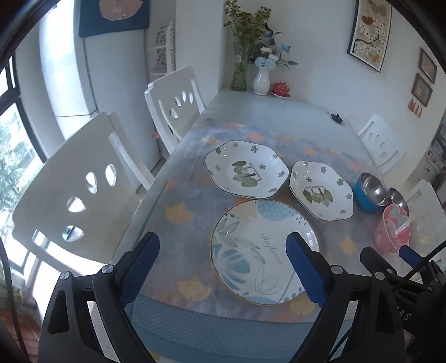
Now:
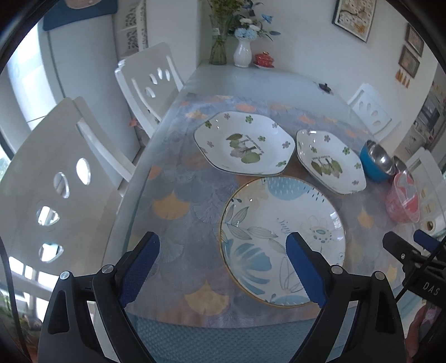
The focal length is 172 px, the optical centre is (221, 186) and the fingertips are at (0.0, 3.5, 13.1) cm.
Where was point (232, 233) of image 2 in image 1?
[222, 240]
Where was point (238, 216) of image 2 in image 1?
[229, 227]
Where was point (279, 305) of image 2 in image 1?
[250, 301]
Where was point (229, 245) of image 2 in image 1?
[218, 248]
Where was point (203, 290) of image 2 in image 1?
[192, 280]
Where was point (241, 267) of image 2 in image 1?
[224, 267]
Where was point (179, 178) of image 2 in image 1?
[189, 192]
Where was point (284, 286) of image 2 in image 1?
[257, 288]
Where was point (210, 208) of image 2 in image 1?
[209, 218]
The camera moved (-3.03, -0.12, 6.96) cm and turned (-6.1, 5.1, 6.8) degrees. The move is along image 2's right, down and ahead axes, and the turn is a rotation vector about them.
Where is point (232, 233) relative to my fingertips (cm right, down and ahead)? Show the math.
Match in image 1: (222, 240)
Lens distortion: small
With the camera's turn undone = (222, 240) rotated by (6.1, -5.1, -6.8) degrees = (212, 221)
Parallax in x = 212 − 232 = -20 px
Pixels from centre = 212 − 221 = -9 px
Depth = (focal length × move right − pixels from centre × move ahead) ÷ parallax = (172 × (-3.03) − (-9) × 6.96) ÷ (-20) = (-521.16 − (-62.64)) ÷ (-20) = -458.52 ÷ (-20) = 22.9 cm
Right of the camera ≈ 1.5 cm
Down from the camera ≈ 6.5 cm
From the fingertips = (right, down, depth) − fingertips = (1.5, 6.5, 22.9) − (0.0, 3.5, 13.1) = (1.5, 3.0, 9.8) cm
Would the fingertips close on that exact spot? no
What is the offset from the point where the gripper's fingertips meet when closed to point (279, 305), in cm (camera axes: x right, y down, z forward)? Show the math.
Match in image 1: (250, 301)
Lens distortion: too large to triangulate
Estimated depth ≈ 15.8 cm
Right of the camera ≈ 6.9 cm
Down from the camera ≈ 14.0 cm
From the fingertips = (right, down, depth) − fingertips = (6.9, 14.0, 15.8) − (0.0, 3.5, 13.1) = (6.9, 10.5, 2.7) cm
Would the fingertips close on that exact spot? no
